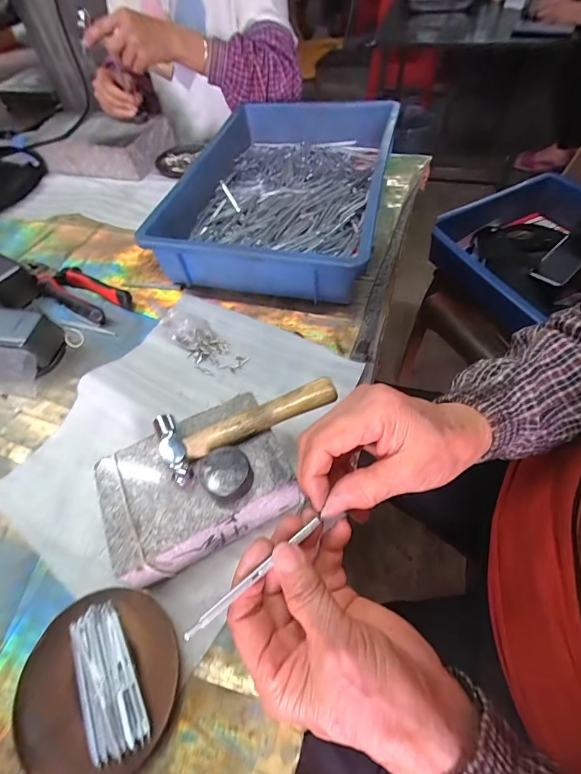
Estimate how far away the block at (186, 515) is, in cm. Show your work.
Edge pixels: (104, 535), (283, 451)
True span: about 17.1 cm
Apparent span = sqrt((283 - 104)^2 + (535 - 451)^2) = 198 px
Focal length: about 380 px
Depth = focal length * true span / apparent span = 380 * 17.1 / 198 = 32.8 cm
